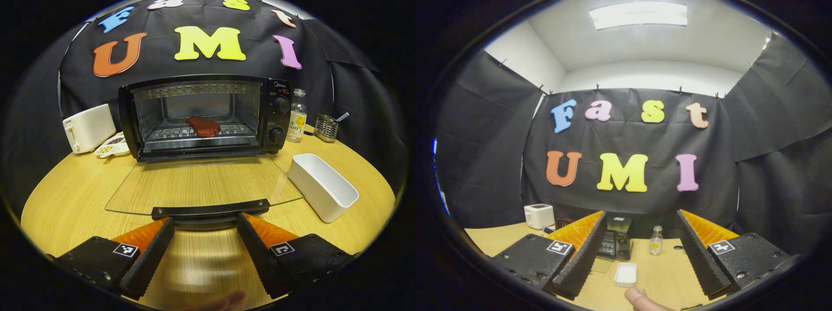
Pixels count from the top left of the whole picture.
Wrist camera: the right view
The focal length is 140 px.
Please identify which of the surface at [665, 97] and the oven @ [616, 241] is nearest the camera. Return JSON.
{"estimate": "oven @ [616, 241]"}

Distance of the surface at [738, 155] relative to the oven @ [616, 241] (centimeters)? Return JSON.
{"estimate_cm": 107.3}

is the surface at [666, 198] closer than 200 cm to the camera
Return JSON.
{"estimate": true}

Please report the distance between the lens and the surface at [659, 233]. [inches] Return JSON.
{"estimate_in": 21.4}

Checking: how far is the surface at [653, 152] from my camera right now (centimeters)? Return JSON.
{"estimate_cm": 100.1}

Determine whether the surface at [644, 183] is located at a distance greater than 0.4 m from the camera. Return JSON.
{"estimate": true}

